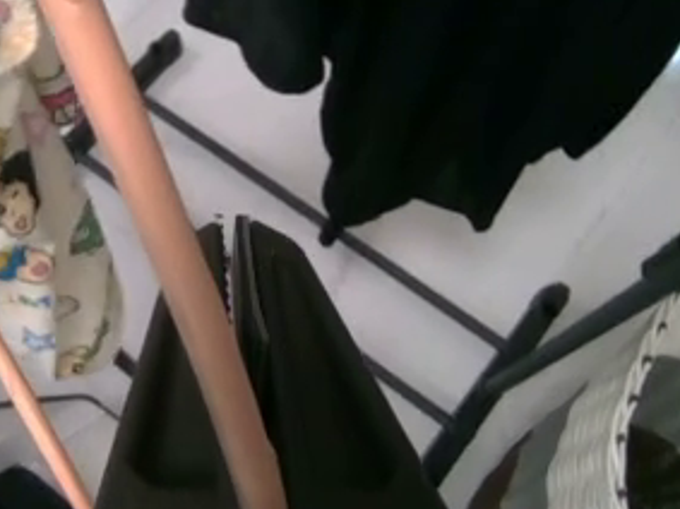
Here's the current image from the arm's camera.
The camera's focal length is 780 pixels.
Question: The spot at pixel (678, 397) from the spot at pixel (272, 106), distance, in feet? A rough figure will do.
Answer: approx. 2 ft

Question: The spot at pixel (455, 284) from the spot at pixel (299, 193), distance, in feet? A rough figure will do.
Answer: approx. 1 ft

Question: The spot at pixel (661, 219) from the spot at pixel (464, 306), distance, in feet? A rough figure will do.
Answer: approx. 1 ft

Question: The spot at pixel (272, 106) or the spot at pixel (678, 397): which one is nearer the camera?
Answer: the spot at pixel (678, 397)

Question: How far off is the spot at pixel (464, 306) from whoever took this picture, in feet? A rough figure will do.
Answer: approx. 4 ft

Question: How much distance separates the camera from the spot at pixel (455, 284), in feet? A rough figure will do.
Answer: approx. 4 ft

Question: What's the range from the camera to the spot at pixel (299, 193), in feet? A rough figure will do.
Answer: approx. 4 ft

